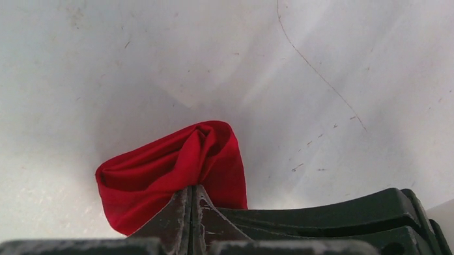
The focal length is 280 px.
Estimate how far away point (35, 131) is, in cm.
12.3
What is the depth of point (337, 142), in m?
0.226
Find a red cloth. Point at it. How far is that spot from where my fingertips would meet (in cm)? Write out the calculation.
Where the fingertips would meet: at (193, 190), depth ≈ 14.9 cm
Red cloth: at (193, 157), depth ≈ 14.4 cm
Ahead = object depth - fingertip depth = 14.4 - 14.9 = -0.5 cm
Right of the fingertips ≈ 0.0 cm
Down from the fingertips ≈ -1.8 cm
Total distance = sqrt(ahead^2 + right^2 + down^2) = sqrt((-0.5)^2 + 0.0^2 + (-1.8)^2) = 1.9 cm
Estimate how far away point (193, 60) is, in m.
0.143
